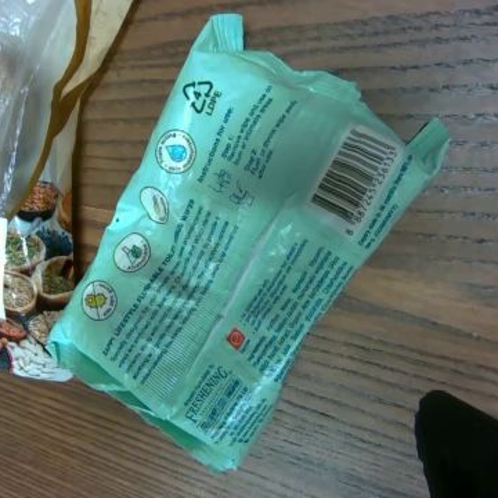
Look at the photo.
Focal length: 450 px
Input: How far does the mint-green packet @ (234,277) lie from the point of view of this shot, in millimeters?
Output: 135 mm
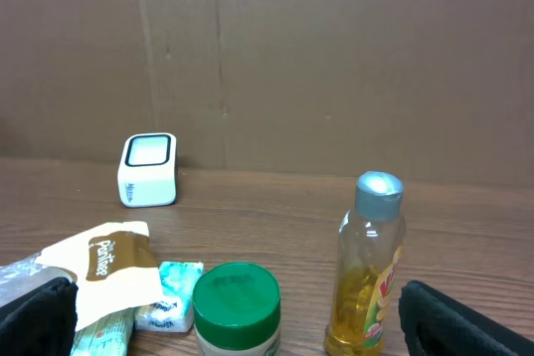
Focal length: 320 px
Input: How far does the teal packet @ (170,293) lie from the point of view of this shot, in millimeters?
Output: 318 mm
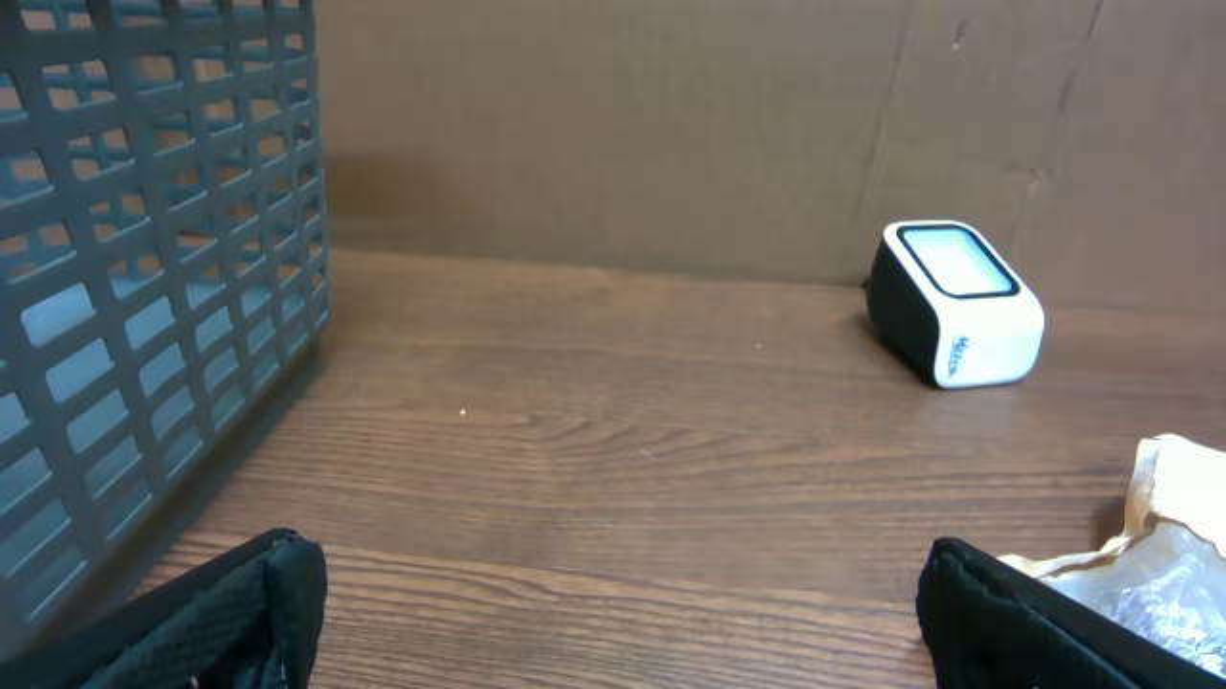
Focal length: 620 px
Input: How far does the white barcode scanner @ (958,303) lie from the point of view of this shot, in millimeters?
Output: 436 mm
